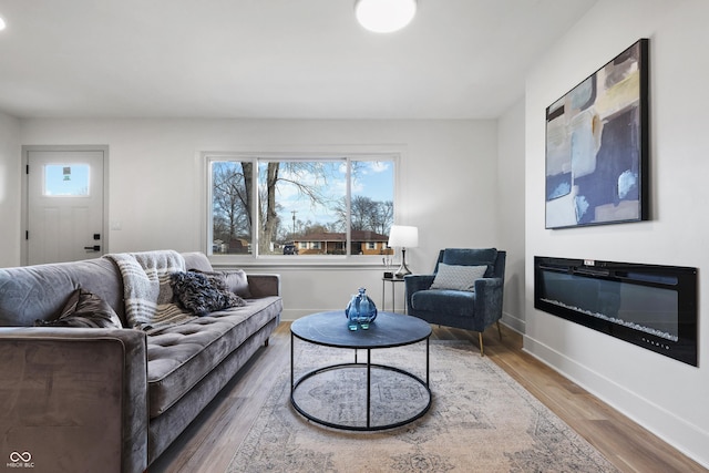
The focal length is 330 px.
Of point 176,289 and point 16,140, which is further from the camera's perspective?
point 16,140

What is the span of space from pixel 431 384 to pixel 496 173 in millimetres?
2826

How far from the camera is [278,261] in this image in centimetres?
403

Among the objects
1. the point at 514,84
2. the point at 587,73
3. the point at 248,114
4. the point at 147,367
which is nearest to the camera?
the point at 147,367

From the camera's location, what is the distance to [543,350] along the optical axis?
259 cm

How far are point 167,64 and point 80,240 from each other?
8.42ft

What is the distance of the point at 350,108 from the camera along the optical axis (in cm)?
369

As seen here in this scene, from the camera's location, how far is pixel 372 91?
3.28 m

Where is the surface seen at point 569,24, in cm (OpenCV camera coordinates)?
(147, -144, 228)

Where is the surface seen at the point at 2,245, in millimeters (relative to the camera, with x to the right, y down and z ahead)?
(-4019, 101, 3824)

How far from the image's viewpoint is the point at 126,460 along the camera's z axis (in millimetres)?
1141

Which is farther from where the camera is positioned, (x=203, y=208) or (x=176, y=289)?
(x=203, y=208)

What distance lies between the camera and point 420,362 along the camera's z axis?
2564mm

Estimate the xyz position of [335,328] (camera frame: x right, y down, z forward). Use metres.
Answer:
(-0.11, 0.53, 1.92)

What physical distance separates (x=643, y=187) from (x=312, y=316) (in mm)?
1962

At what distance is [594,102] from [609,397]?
174 cm

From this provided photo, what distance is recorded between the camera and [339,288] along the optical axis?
13.1ft

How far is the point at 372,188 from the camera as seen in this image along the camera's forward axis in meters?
4.14

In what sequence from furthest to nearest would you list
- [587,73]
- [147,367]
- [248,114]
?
[248,114] > [587,73] > [147,367]

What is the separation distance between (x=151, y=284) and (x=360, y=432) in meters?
1.71

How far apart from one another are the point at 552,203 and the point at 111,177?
462 centimetres

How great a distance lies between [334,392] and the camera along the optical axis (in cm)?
205
